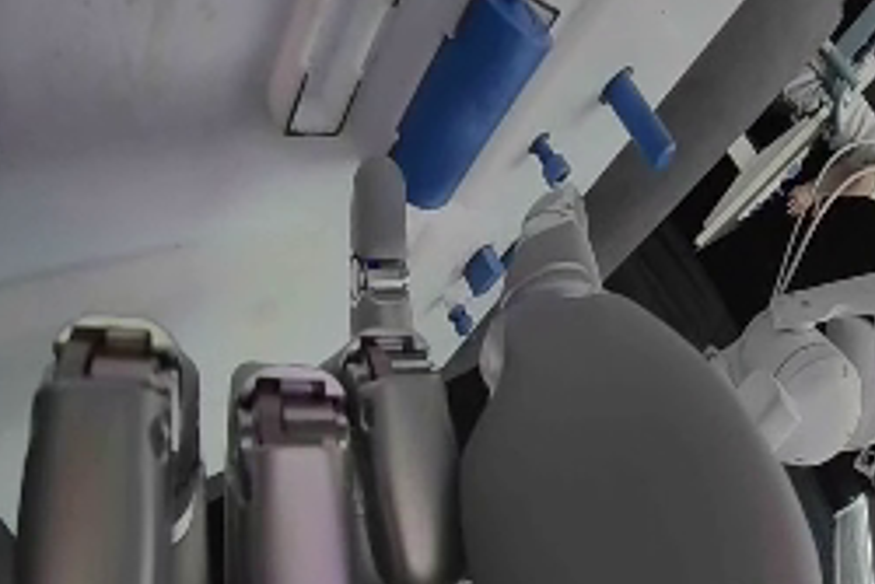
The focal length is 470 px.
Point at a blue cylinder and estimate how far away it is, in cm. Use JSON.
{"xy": [498, 40], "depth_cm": 11.6}
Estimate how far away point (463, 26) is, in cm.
11.6
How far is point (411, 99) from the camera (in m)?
0.135
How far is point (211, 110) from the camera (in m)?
0.110
